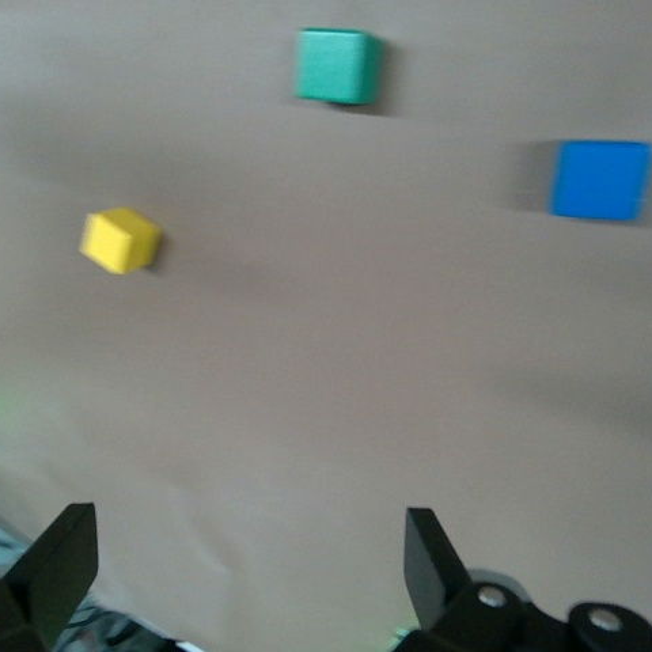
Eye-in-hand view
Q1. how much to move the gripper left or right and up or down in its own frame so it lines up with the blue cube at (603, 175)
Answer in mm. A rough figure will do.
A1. 218 to the right, then 138 up

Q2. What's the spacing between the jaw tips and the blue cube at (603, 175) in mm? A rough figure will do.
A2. 323

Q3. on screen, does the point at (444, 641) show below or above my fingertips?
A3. below

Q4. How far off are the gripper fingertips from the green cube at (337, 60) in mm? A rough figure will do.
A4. 343

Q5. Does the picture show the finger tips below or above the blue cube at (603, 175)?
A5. below

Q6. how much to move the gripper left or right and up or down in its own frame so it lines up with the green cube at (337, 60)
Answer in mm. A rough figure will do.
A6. 47 to the right, then 230 up

